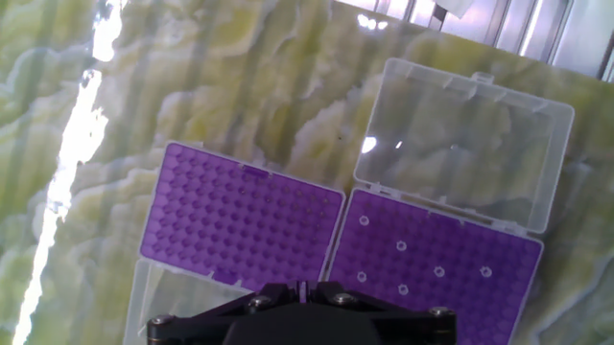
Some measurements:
How far off is the spot at (300,231) from whoever took this picture?
Answer:
Maybe 282 mm.
What's the camera's distance to the spot at (148,167)?
Answer:
It's roughly 331 mm from the lens.
Tell me how far into the scene the spot at (201,258) sits, measured from the camera.
Answer:
Roughly 289 mm from the viewpoint.
what depth is the spot at (569,56) at
Answer:
The depth is 302 mm.
